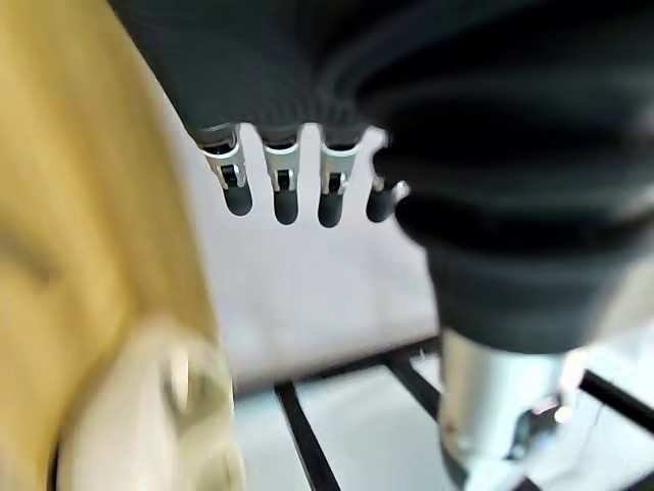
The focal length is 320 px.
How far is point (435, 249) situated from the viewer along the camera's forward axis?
2.49 inches

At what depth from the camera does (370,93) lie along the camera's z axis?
0.057 meters

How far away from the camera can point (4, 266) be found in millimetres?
167

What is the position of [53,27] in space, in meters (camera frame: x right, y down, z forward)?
(-0.192, -0.164, 0.213)

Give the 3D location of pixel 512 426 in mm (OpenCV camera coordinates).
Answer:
(41, 37, 74)

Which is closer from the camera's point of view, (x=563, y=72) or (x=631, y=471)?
(x=563, y=72)

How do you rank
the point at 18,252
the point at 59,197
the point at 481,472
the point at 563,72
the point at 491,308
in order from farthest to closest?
the point at 59,197 > the point at 18,252 > the point at 481,472 > the point at 491,308 > the point at 563,72

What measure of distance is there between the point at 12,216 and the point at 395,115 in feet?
0.740

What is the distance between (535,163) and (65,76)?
309 mm

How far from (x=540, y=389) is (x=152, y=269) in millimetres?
316

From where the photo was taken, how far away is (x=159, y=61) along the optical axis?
0.061 meters

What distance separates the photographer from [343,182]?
0.172 metres

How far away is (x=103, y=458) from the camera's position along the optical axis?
196 millimetres

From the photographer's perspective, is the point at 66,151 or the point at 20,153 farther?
the point at 66,151

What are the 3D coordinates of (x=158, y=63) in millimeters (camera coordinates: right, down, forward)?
(-34, -39, 62)

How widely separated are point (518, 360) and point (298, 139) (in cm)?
13.8

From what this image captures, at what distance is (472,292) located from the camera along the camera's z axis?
0.061 meters

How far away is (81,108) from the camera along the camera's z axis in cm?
23.6

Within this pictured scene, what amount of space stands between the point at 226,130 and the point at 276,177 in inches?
2.54

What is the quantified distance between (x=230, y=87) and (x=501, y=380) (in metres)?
0.084

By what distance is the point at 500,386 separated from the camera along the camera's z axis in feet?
0.221

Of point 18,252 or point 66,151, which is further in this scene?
point 66,151

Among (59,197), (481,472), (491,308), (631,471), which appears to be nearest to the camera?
(491,308)
